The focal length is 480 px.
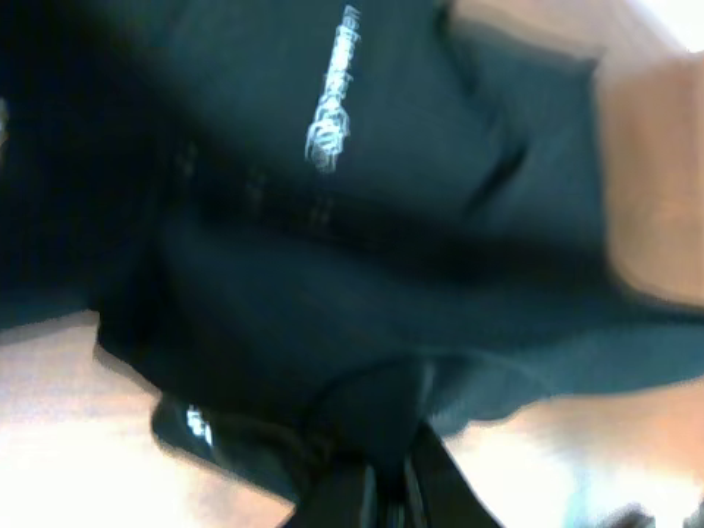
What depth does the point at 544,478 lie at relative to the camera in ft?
1.48

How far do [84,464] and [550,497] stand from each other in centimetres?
41.7

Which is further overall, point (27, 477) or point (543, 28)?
point (543, 28)

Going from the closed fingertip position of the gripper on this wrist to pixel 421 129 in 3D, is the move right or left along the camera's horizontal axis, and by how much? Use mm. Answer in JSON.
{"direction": "right", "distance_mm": 49}

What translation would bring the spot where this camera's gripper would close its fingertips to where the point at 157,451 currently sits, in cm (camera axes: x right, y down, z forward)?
(-10.0, 5.7, 14.2)

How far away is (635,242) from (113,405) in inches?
24.93

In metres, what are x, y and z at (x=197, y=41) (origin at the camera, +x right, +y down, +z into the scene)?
(-0.083, -0.121, 0.265)

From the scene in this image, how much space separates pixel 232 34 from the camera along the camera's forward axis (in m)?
0.28

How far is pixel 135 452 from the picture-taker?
0.23m

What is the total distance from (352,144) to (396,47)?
3.59 inches

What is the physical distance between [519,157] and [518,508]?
1.066 ft

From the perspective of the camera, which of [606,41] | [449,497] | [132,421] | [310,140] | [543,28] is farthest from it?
[606,41]

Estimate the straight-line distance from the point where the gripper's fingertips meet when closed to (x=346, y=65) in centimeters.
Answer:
29.0

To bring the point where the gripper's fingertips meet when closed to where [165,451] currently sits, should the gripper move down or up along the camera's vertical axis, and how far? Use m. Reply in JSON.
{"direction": "down", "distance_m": 0.057}

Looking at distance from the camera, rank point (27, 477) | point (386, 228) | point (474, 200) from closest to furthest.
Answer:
point (27, 477) < point (386, 228) < point (474, 200)

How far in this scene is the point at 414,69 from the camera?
1.213ft

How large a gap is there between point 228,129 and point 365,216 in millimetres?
107

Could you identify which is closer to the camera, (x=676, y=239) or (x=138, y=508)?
(x=138, y=508)

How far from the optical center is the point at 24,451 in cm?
20.6

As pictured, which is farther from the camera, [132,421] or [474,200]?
[474,200]

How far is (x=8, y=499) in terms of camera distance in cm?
20.2

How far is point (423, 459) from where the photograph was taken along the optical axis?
0.226ft

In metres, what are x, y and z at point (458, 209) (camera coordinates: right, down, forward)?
(0.088, -0.045, 0.389)

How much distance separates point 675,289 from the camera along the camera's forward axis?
0.68 metres

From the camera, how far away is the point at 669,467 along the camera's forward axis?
0.67 m

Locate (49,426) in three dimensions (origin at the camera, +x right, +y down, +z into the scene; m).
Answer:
(-0.129, 0.069, 0.212)

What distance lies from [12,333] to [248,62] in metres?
0.18
